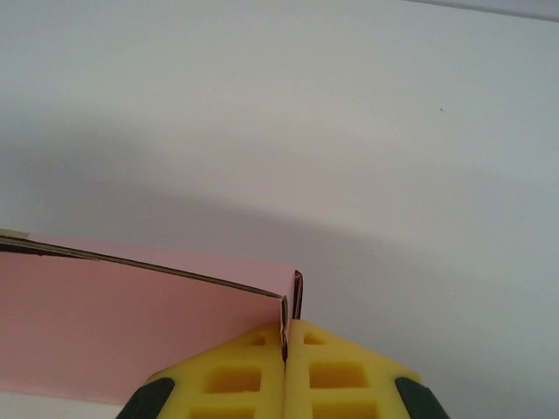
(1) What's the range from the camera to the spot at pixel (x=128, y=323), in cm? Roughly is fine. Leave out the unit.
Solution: 10
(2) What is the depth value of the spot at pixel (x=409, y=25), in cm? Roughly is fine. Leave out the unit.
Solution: 36
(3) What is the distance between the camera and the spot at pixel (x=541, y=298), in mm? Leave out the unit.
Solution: 199
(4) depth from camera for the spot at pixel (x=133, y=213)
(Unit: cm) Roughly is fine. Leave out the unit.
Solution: 24
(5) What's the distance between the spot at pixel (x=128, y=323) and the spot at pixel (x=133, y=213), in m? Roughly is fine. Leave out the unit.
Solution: 0.15
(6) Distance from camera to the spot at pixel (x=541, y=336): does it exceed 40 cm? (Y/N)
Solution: N
